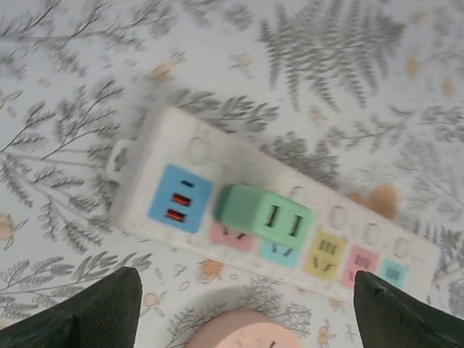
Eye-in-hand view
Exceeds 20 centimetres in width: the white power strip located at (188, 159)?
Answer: No.
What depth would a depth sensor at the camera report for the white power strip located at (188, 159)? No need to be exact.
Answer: 25 centimetres.
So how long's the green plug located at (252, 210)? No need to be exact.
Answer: 6 centimetres.
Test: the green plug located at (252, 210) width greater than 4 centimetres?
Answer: No.
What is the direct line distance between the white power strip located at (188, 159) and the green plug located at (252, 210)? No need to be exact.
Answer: 5 centimetres.
